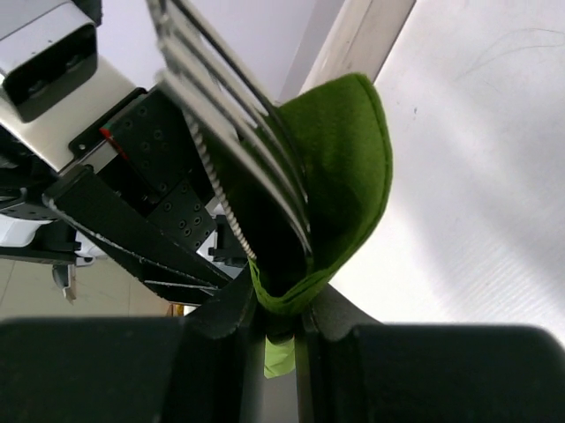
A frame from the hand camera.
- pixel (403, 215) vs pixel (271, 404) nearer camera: Pixel (403, 215)
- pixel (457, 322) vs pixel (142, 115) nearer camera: Pixel (142, 115)
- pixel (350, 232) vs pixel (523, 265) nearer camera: Pixel (350, 232)
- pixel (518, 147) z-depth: 299 millimeters
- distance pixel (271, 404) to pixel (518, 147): 554 millimeters
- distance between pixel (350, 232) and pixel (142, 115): 130 millimeters
